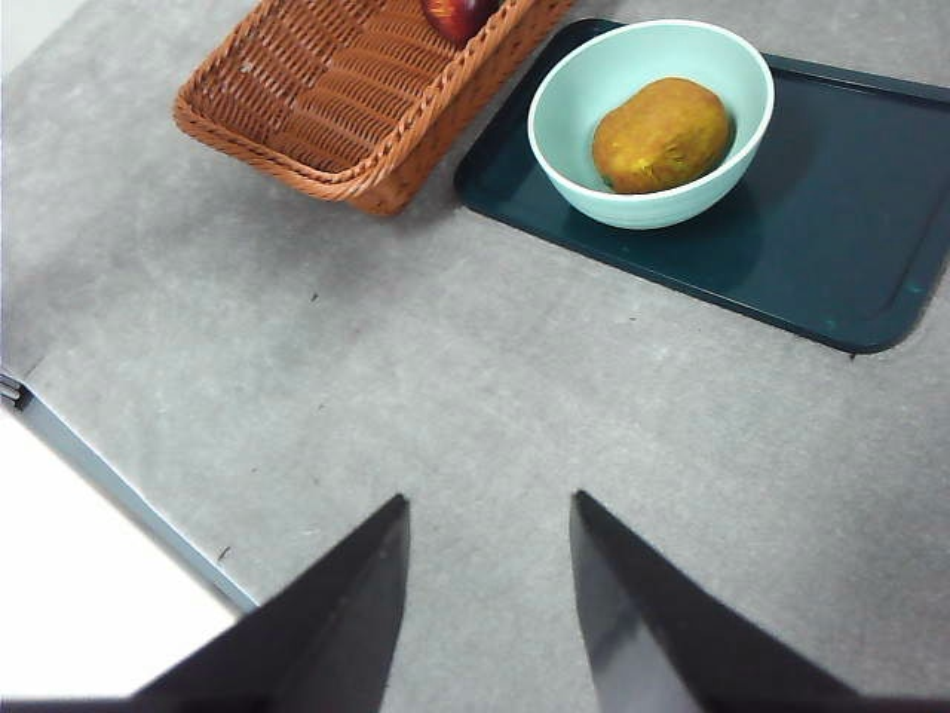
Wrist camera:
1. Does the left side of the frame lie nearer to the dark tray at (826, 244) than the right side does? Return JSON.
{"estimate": "no"}
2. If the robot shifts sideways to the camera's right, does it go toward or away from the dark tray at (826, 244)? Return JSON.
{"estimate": "toward"}
